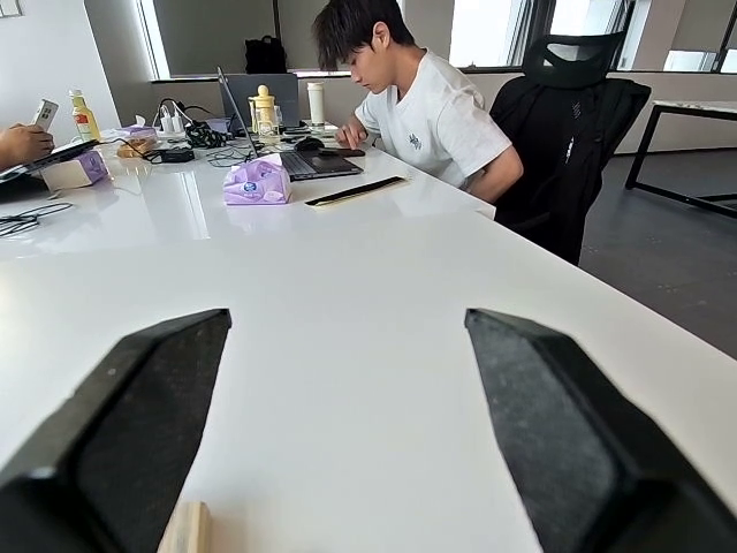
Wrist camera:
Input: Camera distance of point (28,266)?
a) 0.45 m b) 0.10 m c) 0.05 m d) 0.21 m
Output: a
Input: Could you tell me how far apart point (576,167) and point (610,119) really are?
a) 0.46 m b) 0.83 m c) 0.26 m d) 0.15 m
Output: d
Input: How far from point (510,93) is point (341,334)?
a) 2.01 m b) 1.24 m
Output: b
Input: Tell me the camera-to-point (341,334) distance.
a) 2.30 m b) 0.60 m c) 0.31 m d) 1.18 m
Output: c
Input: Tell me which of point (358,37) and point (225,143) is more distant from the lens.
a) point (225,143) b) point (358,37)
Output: a
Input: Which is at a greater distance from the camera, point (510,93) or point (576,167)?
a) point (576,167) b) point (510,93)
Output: b
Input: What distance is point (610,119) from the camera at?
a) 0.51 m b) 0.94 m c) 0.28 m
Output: b
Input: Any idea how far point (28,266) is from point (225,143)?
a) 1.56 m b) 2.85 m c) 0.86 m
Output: c
